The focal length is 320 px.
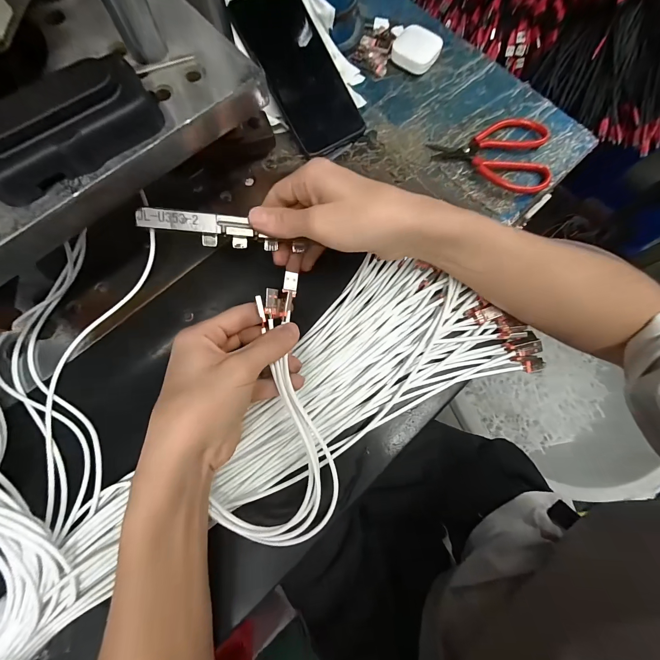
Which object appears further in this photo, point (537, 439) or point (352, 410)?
point (537, 439)

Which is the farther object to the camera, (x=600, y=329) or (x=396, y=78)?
(x=396, y=78)

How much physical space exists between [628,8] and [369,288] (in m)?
0.57

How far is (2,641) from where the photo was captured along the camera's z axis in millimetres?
204

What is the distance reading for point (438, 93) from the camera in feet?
1.19

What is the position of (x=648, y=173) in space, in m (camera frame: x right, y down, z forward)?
(1.136, -0.560, 1.127)

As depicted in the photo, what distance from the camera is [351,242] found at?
0.23 metres

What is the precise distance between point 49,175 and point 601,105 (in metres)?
0.66

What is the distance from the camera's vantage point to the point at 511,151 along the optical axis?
349mm

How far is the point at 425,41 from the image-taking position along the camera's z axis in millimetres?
358

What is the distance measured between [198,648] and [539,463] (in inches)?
34.23

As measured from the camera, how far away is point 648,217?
1.14 meters

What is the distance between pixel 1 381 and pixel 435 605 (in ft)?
1.60

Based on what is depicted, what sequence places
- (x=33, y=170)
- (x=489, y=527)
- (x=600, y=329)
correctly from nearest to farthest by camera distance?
1. (x=33, y=170)
2. (x=600, y=329)
3. (x=489, y=527)

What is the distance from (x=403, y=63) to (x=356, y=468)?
1.427ft

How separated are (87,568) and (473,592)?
0.37m

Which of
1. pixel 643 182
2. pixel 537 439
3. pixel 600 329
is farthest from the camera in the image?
pixel 643 182

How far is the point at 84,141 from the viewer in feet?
0.59

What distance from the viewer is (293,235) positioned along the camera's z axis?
0.24 meters

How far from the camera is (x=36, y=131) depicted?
16.9 centimetres

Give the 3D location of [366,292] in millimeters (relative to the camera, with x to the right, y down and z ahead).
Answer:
(33, -34, 287)

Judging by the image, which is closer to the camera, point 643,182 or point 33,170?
point 33,170

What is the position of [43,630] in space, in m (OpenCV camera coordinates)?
(-0.191, 0.200, 0.210)
